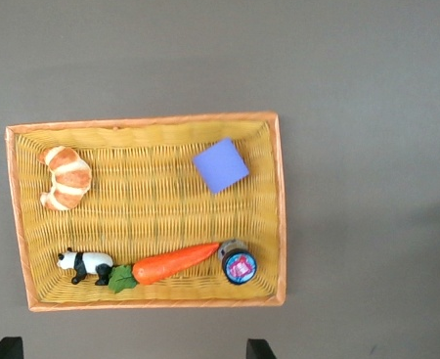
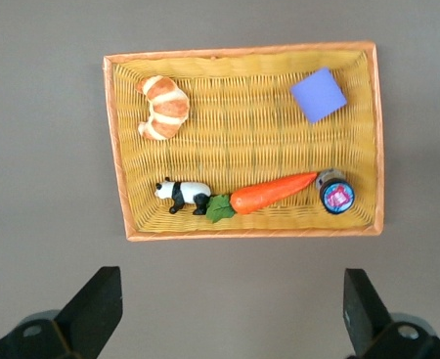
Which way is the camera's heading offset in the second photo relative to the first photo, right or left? Left
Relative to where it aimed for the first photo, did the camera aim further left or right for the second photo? Left
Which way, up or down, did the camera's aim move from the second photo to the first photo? Up
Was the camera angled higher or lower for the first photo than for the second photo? Higher
